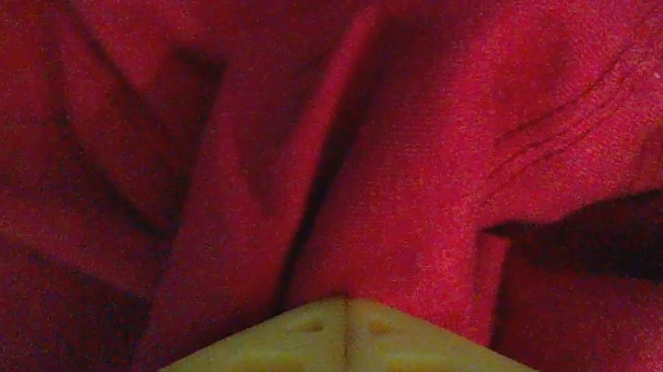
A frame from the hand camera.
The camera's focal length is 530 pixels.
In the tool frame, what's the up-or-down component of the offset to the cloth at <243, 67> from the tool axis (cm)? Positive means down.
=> -3.8
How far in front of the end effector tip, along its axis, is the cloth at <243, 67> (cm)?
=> 3.0
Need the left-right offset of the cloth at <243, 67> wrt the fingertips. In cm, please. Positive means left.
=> 2.0
